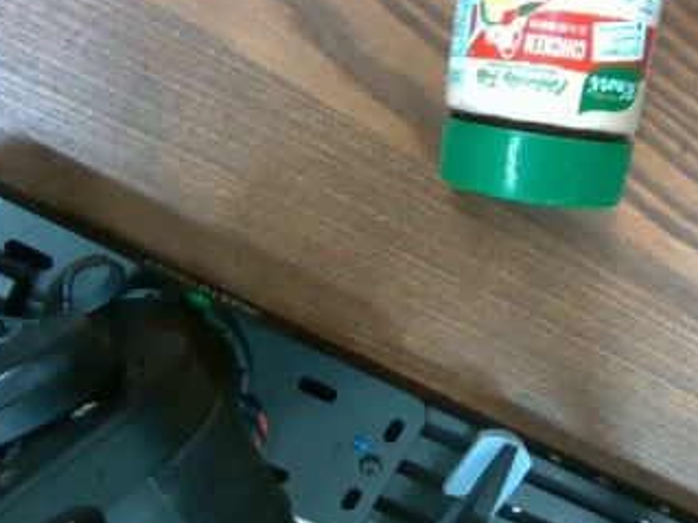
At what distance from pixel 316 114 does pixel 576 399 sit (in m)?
0.168

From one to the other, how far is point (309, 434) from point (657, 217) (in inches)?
6.67

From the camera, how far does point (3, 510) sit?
141mm

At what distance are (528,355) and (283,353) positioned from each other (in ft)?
0.360

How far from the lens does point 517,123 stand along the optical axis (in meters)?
0.222

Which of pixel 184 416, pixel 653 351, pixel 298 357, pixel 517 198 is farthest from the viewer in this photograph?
pixel 653 351

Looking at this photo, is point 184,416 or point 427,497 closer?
point 184,416

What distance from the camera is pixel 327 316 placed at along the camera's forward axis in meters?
0.299

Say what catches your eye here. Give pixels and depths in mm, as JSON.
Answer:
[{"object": "green-lidded jar", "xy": [548, 62], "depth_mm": 209}]

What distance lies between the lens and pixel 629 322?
30.1cm

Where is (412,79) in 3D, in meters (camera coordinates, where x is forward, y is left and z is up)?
(0.274, -0.025, 0.069)

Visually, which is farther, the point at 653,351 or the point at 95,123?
the point at 653,351

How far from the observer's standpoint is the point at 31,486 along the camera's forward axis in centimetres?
14.2

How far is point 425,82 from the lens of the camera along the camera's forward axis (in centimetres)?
27.5

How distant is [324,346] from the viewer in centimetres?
27.5

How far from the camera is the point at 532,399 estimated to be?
0.310m

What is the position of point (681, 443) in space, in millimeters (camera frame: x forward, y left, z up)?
(317, -159, -87)

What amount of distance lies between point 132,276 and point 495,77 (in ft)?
0.469
